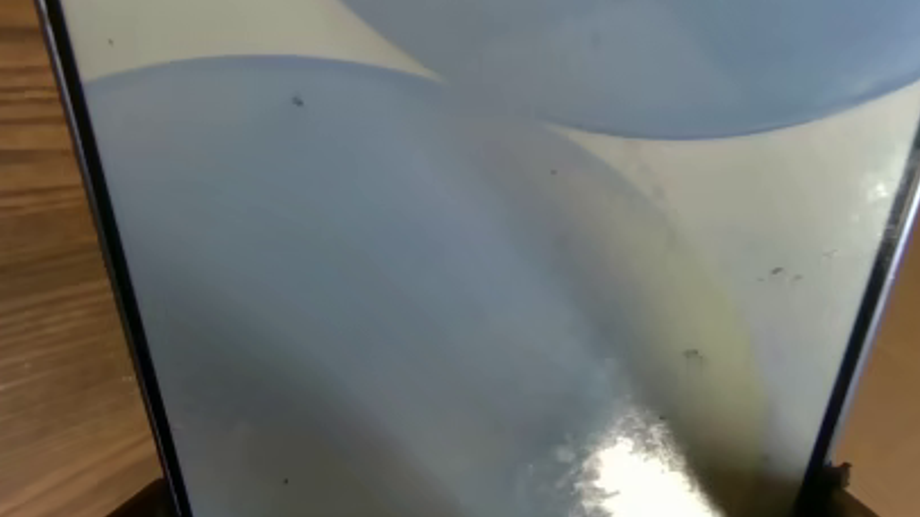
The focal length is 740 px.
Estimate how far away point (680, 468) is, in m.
0.080
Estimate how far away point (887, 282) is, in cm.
7.0
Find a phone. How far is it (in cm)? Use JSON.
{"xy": [508, 103], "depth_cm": 6.2}
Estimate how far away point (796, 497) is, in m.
0.082
